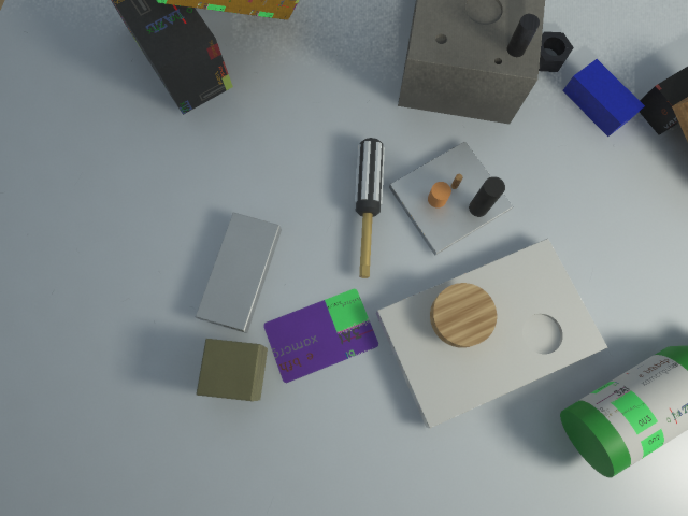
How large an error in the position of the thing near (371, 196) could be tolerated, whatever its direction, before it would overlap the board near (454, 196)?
0.7 cm.
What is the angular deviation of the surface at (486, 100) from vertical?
0°.
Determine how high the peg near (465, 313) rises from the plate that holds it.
1.7 cm.
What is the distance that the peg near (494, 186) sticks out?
4.9 cm.
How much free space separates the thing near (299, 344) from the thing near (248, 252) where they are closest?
1.1 cm.
